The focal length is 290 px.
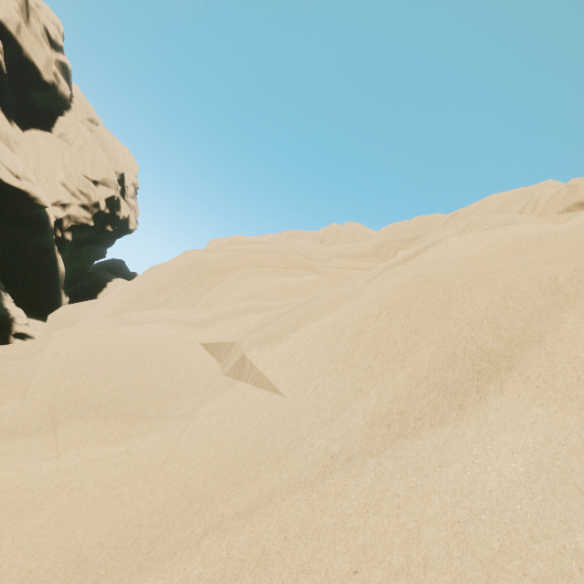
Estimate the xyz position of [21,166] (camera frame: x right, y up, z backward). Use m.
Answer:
(-30.37, 14.09, -32.78)

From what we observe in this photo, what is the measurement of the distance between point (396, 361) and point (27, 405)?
364 centimetres

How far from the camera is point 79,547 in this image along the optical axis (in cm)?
151

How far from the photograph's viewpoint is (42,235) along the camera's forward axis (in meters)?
38.2

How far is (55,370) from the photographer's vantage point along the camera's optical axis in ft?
11.0

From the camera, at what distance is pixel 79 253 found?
54812 millimetres

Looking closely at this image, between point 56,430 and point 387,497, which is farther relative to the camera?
point 56,430

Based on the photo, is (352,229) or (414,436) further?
(352,229)

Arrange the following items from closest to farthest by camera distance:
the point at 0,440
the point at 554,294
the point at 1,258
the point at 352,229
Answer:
the point at 554,294
the point at 0,440
the point at 352,229
the point at 1,258

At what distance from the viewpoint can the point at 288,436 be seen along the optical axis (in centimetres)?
167

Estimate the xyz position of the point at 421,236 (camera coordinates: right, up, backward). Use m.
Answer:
(3.22, 1.38, -7.28)

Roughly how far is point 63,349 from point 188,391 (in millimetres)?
1900

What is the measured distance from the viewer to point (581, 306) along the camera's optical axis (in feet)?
5.53

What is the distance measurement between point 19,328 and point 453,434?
1682 inches

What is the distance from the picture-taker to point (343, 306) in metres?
2.80

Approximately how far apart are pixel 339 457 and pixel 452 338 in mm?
926

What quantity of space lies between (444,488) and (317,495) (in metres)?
0.51

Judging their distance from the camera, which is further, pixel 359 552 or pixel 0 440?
pixel 0 440

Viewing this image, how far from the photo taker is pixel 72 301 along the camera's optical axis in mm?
52062

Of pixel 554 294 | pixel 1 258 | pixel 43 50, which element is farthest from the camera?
pixel 43 50

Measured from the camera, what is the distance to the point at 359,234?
85.7 ft

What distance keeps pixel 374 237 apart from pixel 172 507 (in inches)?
790

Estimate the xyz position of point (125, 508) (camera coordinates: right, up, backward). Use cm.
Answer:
(-97, -126, -170)
